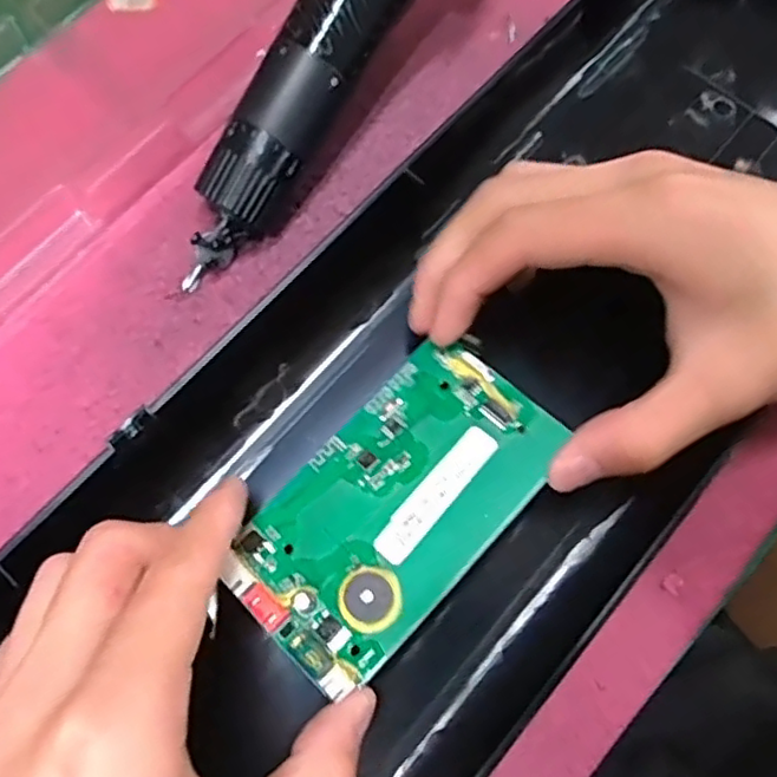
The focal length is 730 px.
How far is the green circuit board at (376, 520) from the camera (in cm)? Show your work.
Edge pixels: (511, 383), (275, 641)
Actual span ≈ 10.9 cm
Span in pixels = √((511 − 275)² + (641 − 383)²) = 350 px
Distance from the camera = focal length × actual span / span in pixels = 730 × 10.9 / 350 = 22.7 cm
